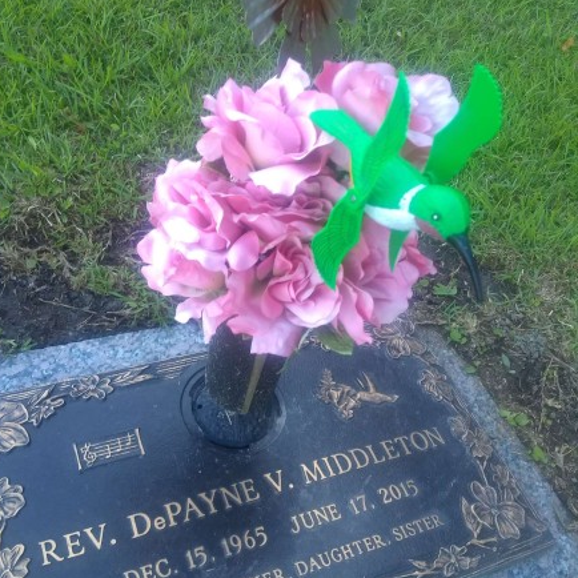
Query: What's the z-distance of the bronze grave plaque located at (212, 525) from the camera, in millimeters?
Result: I'd estimate 1091 millimeters.
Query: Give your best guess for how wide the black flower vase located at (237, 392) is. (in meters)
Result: 0.083 meters or so.
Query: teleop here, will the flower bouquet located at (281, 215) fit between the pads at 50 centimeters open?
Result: yes
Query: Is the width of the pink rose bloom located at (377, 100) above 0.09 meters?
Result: yes
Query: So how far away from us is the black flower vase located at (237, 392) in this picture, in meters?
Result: About 1.100 meters.
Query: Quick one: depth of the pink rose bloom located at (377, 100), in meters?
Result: About 0.834 meters from the camera.
